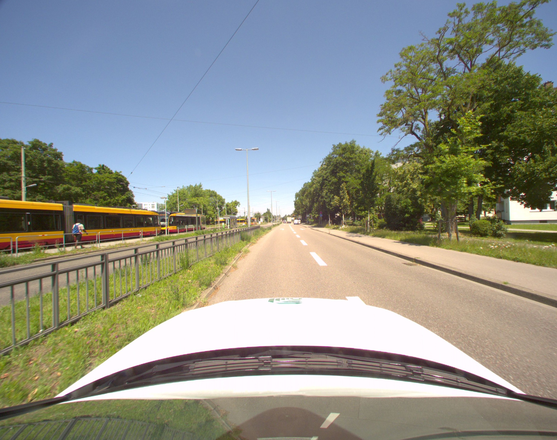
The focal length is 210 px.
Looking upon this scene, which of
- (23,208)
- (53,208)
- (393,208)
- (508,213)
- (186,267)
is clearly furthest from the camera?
(508,213)

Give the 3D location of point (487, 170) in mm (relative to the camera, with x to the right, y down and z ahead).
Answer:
(15566, -3633, 15834)

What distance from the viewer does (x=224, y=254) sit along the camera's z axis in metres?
8.30

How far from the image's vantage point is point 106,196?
44.0 m

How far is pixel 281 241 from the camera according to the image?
606 inches

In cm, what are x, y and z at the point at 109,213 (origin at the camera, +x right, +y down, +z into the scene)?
(-1725, -50, 2080)

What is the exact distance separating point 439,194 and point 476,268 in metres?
6.07

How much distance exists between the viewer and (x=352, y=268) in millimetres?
6533

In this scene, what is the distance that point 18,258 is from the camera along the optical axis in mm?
8840

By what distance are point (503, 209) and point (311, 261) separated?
40825 millimetres

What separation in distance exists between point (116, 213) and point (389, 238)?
25618 millimetres

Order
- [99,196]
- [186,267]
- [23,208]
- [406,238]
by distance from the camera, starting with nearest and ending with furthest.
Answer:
[186,267] < [406,238] < [23,208] < [99,196]

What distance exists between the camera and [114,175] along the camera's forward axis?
5172cm

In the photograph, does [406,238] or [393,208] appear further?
[393,208]

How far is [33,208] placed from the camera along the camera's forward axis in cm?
1449

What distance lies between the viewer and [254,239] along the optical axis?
50.3ft

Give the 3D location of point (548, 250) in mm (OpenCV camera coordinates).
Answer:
(8474, 1007, 6631)

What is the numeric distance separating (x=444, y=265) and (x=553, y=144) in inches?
534

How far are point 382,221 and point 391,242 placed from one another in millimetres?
15705

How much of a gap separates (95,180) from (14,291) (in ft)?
166

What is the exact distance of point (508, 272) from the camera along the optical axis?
5.22 metres

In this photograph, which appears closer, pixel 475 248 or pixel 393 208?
pixel 475 248

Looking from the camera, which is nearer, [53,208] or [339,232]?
[53,208]
